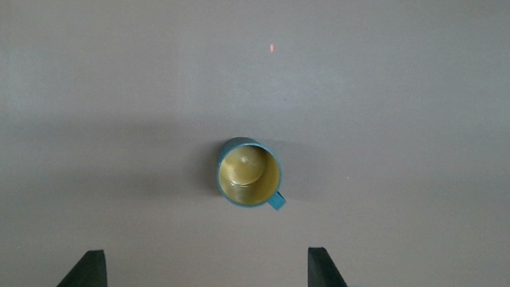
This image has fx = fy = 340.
to line up with the gripper, the handle should go in the frame to the left.
Horizontal side of the cup where the fingertips appear: left
